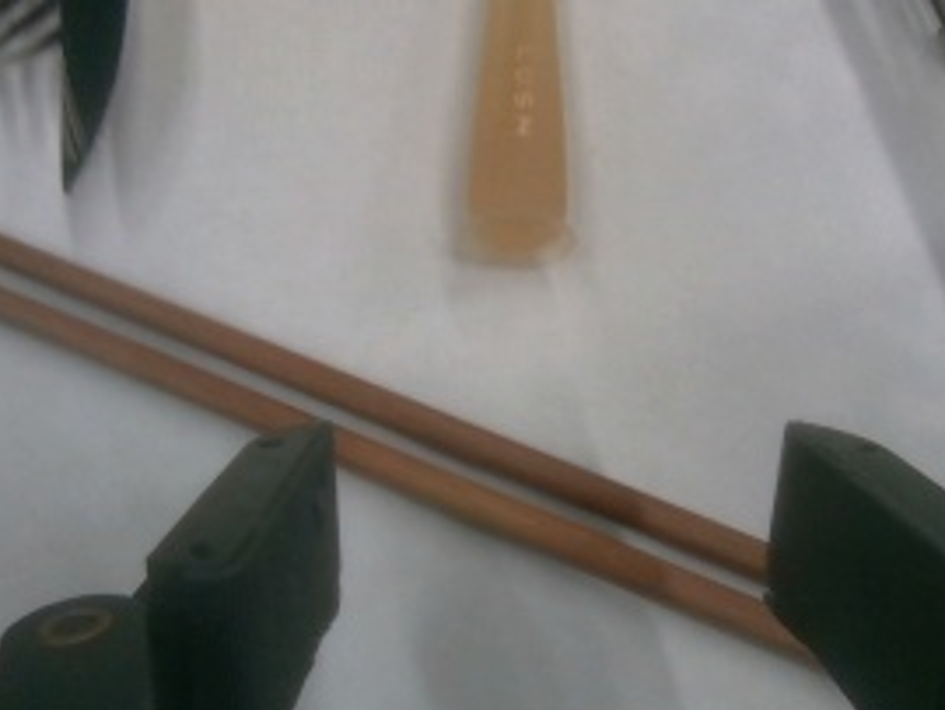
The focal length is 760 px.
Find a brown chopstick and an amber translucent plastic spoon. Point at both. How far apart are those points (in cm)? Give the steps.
Brown chopstick: pixel (673, 526), depth ≈ 14.0 cm
Amber translucent plastic spoon: pixel (519, 236), depth ≈ 13.5 cm
Gap across the image ≈ 5.9 cm
Depth gap = 14.0 - 13.5 = 0.5 cm
Total distance = √(gap across the image² + depth gap²) = √(5.9² + 0.5²) = 5.9 cm
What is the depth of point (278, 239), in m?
0.140
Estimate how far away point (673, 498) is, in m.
0.142
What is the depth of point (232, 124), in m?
0.143
